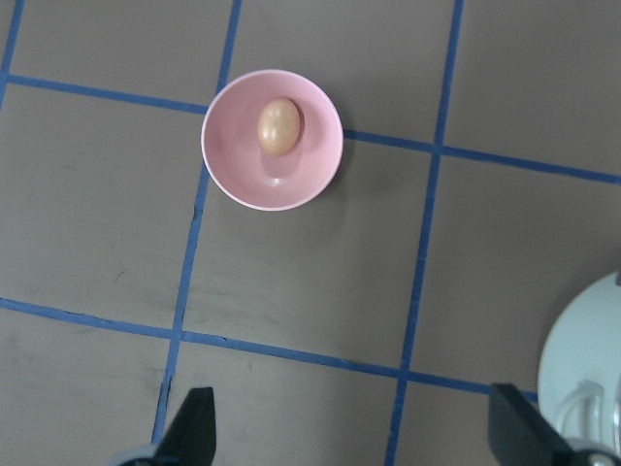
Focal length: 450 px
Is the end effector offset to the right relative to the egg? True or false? true
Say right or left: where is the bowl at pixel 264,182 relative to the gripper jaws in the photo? left
